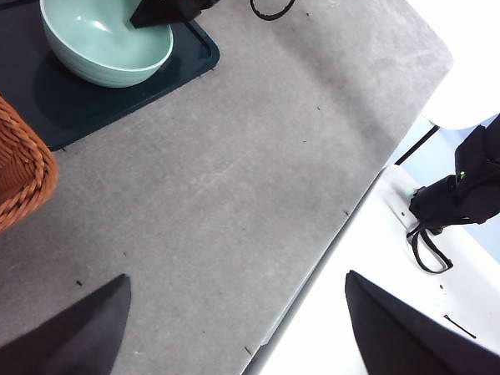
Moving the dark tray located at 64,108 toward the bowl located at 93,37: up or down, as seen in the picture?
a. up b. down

a

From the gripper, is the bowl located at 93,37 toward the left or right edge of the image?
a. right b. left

b

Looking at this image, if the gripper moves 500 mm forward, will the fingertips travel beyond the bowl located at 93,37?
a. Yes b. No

a

